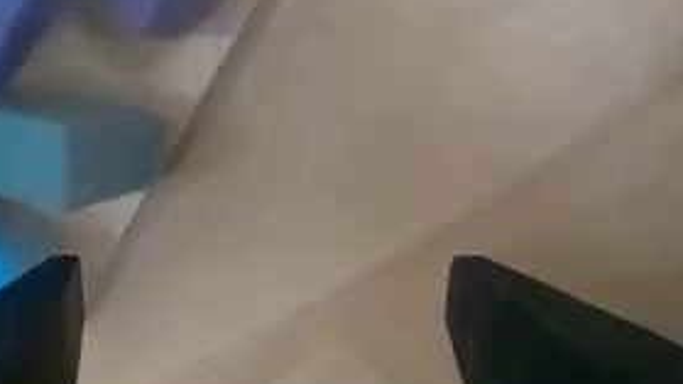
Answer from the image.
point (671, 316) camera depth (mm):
119
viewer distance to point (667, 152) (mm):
115
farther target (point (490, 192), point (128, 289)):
point (128, 289)
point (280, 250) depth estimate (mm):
141
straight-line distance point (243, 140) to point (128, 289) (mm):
42
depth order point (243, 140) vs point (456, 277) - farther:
point (243, 140)
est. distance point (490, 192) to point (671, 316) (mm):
29
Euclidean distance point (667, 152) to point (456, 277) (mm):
34
